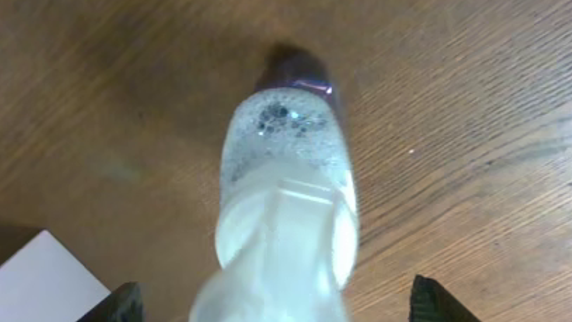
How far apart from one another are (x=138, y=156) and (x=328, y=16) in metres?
0.13

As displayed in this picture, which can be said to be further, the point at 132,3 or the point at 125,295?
the point at 132,3

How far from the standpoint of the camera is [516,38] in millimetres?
225

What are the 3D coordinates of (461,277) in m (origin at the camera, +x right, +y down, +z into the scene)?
(0.102, 0.068, 0.276)

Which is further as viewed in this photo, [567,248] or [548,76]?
[567,248]

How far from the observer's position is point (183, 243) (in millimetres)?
283

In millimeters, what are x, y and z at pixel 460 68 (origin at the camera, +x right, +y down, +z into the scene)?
(87, -47, 232)

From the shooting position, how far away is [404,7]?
22.3 cm

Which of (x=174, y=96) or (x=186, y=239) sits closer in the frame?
(x=174, y=96)

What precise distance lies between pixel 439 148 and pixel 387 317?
0.371 feet

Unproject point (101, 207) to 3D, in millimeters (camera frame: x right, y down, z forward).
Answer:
(-114, 29, 278)

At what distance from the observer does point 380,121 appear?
0.24 metres

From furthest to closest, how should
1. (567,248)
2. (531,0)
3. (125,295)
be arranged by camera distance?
1. (567,248)
2. (531,0)
3. (125,295)

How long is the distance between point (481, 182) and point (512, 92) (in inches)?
1.99

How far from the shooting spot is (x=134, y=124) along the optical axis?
0.841 ft

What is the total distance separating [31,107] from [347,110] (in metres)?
0.18

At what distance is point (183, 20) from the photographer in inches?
9.17

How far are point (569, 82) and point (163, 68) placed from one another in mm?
207

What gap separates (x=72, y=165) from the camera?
26.9 cm

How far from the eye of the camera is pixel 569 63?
0.23m

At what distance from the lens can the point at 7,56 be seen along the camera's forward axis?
0.811ft

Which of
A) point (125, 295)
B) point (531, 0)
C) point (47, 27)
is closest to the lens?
point (125, 295)

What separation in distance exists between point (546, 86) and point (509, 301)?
0.13m
